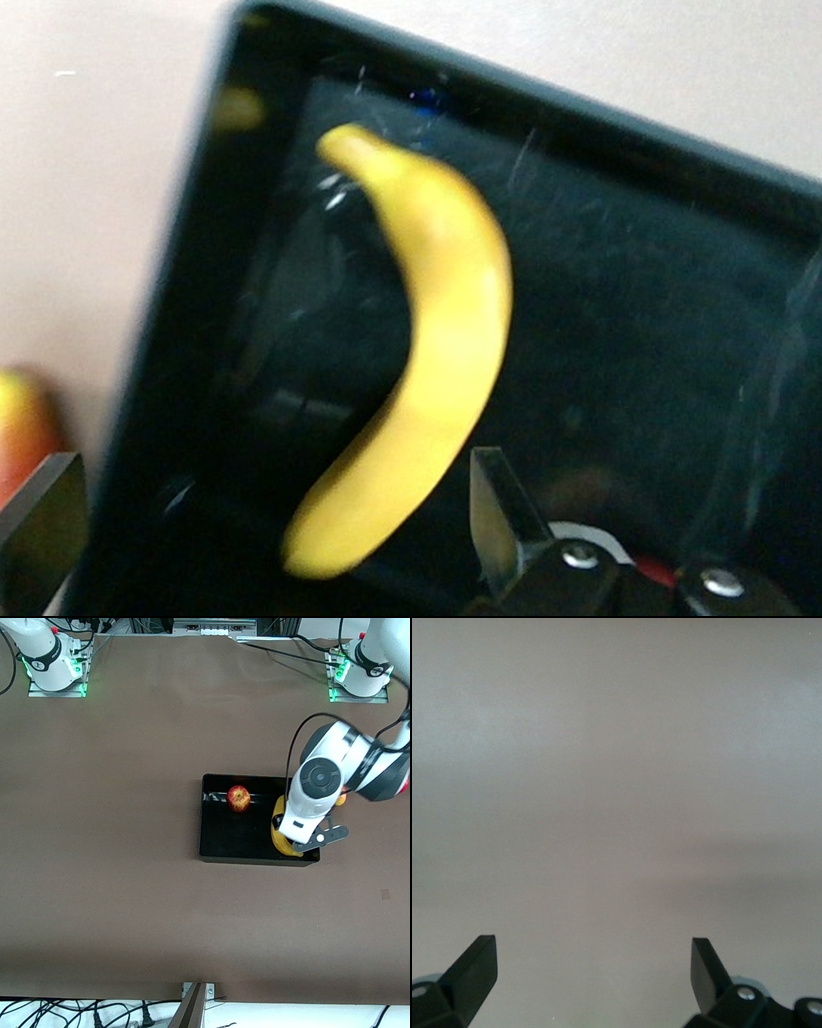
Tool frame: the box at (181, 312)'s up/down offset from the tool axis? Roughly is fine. up 1 inch
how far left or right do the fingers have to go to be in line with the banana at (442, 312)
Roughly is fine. right 2 inches
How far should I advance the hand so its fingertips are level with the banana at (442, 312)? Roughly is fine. approximately 3 inches
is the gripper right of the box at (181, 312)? yes
